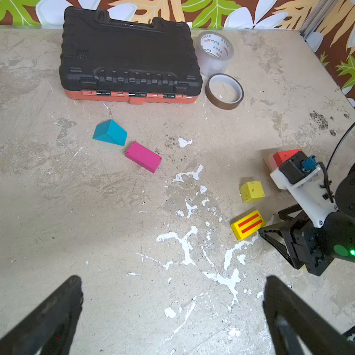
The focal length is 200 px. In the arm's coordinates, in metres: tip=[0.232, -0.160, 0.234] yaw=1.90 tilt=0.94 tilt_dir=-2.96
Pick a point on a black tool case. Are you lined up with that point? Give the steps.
Black tool case: at (130, 58)
Where the gripper would land if it went straight down: (139, 285)
Gap right in the image ≈ -0.046 m
Gap up in the image ≈ 0.360 m
Image right, in the arm's axes = (cos(yaw), sin(yaw)) = (cos(1.90), sin(1.90)) = (-0.323, 0.946)
Image up, in the arm's axes = (-sin(yaw), cos(yaw)) = (-0.946, -0.323)
Move = gap right × image right + gap up × image up = -0.046 × (-0.323, 0.946) + 0.360 × (-0.946, -0.323) = (-0.326, -0.160) m
New position = tip + move = (0.232, -0.160) + (-0.326, -0.160) = (-0.094, -0.320) m
Distance to move = √((-0.326)² + (-0.160)²) = 0.363 m
Lined up (within 0.02 m)? 0.363 ≥ 0.02, so no
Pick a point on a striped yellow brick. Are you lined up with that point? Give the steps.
Striped yellow brick: at (248, 225)
Where the gripper would land if it went straight down: (139, 285)
Gap right in the image ≈ 0.185 m
Gap up in the image ≈ 0.088 m
Image right, in the arm's axes = (cos(yaw), sin(yaw)) = (cos(1.90), sin(1.90)) = (-0.323, 0.946)
Image up, in the arm's axes = (-sin(yaw), cos(yaw)) = (-0.946, -0.323)
Move = gap right × image right + gap up × image up = 0.185 × (-0.323, 0.946) + 0.088 × (-0.946, -0.323) = (-0.143, 0.147) m
New position = tip + move = (0.232, -0.160) + (-0.143, 0.147) = (0.089, -0.013) m
Distance to move = √((-0.143)² + 0.147²) = 0.205 m
Lined up (within 0.02 m)? 0.205 ≥ 0.02, so no
